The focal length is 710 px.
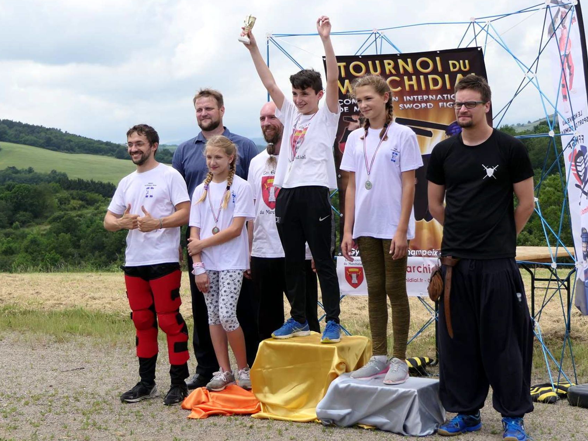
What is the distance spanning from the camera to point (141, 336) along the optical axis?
531 centimetres

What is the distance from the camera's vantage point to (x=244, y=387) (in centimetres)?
528

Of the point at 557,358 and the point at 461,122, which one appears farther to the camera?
the point at 557,358

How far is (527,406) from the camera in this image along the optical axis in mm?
4092

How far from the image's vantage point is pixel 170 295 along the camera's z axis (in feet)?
16.9

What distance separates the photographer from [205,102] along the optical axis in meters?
5.55

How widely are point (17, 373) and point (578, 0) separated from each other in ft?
18.4

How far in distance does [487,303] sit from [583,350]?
11.1 feet

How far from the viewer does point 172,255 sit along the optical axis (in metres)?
5.18

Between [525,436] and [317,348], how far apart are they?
4.64 feet

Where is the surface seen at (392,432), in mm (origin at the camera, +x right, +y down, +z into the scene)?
(598, 1293, 4317)

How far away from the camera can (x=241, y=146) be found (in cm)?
578

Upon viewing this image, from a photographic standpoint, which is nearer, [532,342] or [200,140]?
[532,342]

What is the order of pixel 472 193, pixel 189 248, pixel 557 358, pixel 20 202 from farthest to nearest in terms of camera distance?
pixel 20 202
pixel 557 358
pixel 189 248
pixel 472 193

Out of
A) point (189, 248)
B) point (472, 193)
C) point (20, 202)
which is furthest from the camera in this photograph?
point (20, 202)

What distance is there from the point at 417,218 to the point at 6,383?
3.92m

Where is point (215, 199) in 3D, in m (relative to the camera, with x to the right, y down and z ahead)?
(-0.58, -0.16, 5.18)

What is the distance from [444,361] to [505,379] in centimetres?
37

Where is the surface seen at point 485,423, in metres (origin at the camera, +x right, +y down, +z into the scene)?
(1.22, 1.30, 4.53)

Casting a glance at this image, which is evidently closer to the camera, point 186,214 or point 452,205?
point 452,205

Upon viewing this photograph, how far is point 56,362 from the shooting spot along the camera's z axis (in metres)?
6.89

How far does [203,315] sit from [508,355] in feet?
8.05

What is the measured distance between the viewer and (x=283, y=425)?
4.57 meters
